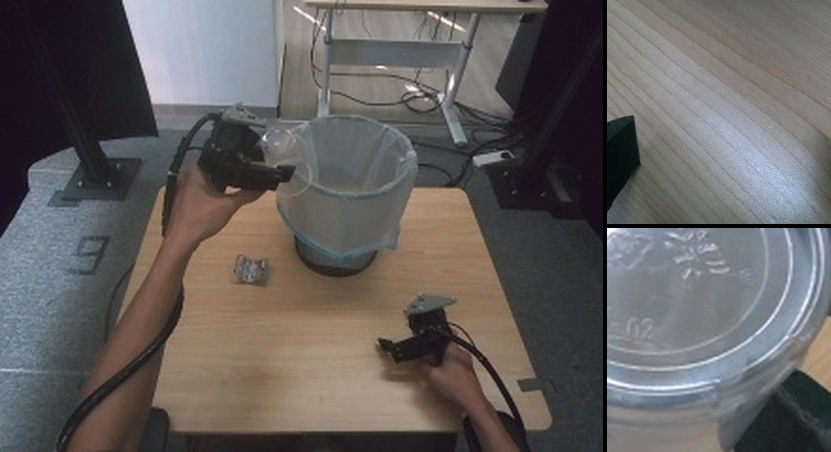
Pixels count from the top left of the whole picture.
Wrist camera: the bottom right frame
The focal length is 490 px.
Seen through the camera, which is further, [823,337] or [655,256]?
[823,337]

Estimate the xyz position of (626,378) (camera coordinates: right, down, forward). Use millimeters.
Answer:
(-13, 5, 71)

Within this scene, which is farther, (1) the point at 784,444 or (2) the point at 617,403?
(1) the point at 784,444

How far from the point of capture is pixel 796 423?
9.3 cm

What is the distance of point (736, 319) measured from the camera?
80 millimetres

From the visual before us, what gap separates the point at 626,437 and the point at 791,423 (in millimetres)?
32

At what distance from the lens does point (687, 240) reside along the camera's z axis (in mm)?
83

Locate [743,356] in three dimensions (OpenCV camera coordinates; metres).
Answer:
(0.003, 0.002, 0.078)

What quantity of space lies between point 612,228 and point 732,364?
1.15 inches

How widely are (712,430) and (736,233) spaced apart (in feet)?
0.11

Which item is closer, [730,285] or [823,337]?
[730,285]

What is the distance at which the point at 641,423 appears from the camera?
0.245 ft

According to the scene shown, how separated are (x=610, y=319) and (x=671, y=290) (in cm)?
1.1

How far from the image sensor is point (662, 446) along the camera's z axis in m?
0.08

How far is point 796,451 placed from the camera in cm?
9.3

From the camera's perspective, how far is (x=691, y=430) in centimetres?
8.0

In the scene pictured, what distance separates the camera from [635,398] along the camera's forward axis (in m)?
0.07
